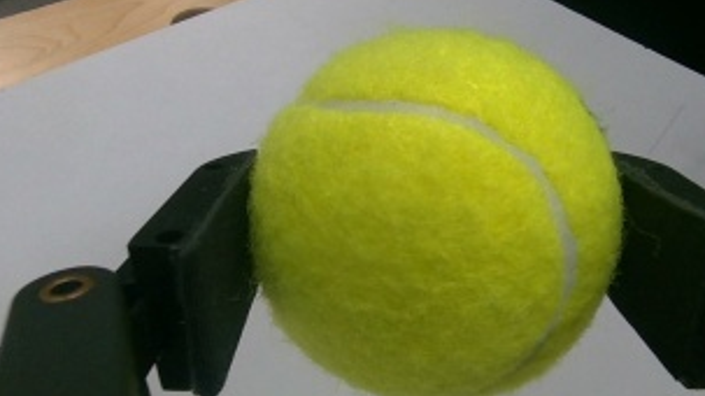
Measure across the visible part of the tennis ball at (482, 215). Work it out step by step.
Physical size ≈ 6.6 cm
Opposite edges: (252, 215), (620, 215)
Size in the image = 620 - 252 = 368 px
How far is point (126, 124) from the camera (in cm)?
27.7
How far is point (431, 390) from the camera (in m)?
0.09
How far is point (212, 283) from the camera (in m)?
0.08
